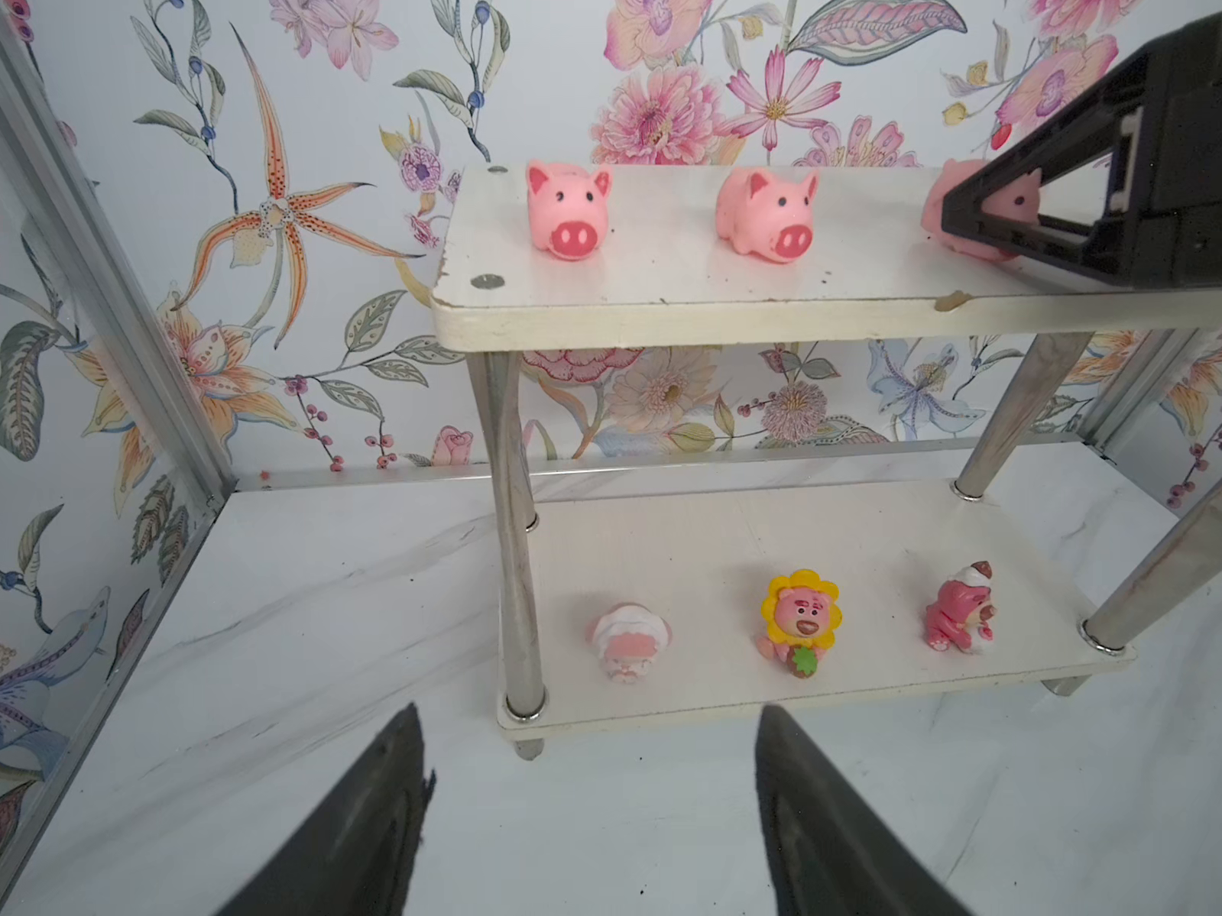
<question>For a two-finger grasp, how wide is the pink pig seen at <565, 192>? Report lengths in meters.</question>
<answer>0.03 m wide.</answer>
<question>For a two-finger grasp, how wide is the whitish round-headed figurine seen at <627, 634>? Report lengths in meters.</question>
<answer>0.05 m wide.</answer>
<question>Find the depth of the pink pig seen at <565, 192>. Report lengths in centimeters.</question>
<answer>About 19 cm from the camera.</answer>
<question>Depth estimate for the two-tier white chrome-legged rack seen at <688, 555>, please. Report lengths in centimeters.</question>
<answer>46 cm from the camera.</answer>
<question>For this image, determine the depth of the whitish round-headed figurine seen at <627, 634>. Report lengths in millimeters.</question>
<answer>Approximately 339 mm.</answer>
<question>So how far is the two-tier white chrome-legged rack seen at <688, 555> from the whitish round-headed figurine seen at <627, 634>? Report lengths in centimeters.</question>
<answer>That's roughly 14 cm.</answer>
